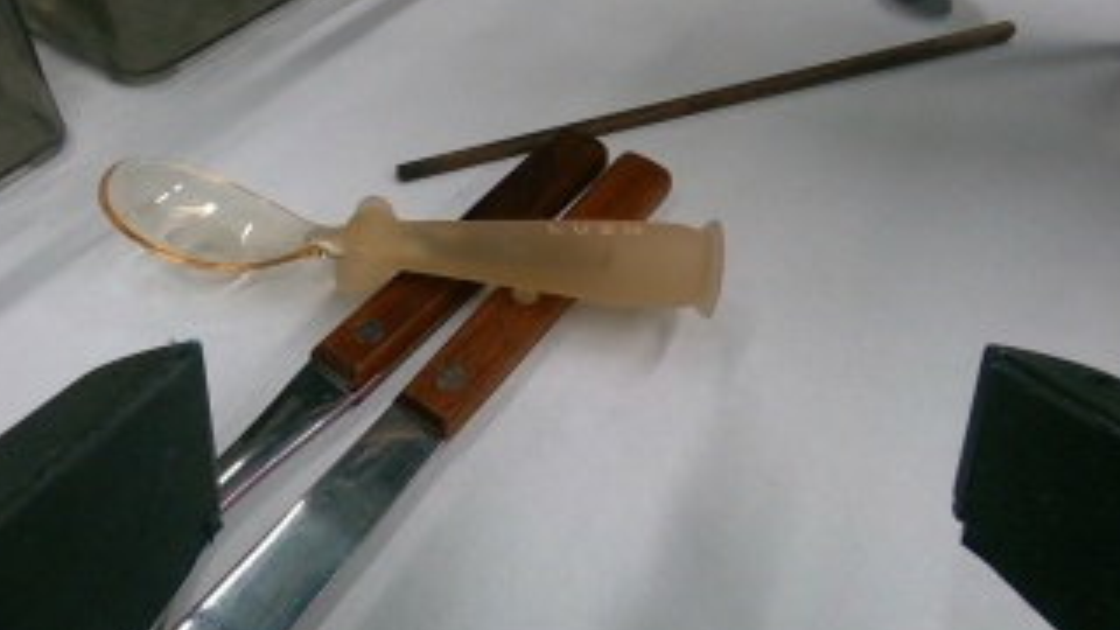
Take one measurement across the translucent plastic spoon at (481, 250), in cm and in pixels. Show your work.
Actual size ≈ 12.6 cm
Edges: (104, 209), (720, 276)
Size in pixels = √((720 − 104)² + (276 − 209)²) = 620 px
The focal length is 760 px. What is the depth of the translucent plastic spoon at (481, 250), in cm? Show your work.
Depth = focal length × actual size ÷ size in pixels = 760 × 12.6 ÷ 620 = 15.4 cm
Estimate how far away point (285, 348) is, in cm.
16.0
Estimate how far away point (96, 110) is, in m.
0.20
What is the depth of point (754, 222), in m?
0.20
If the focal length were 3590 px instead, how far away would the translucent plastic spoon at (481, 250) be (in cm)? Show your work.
Depth = focal length × actual size ÷ size in pixels = 3590 × 12.6 ÷ 620 = 73.0 cm
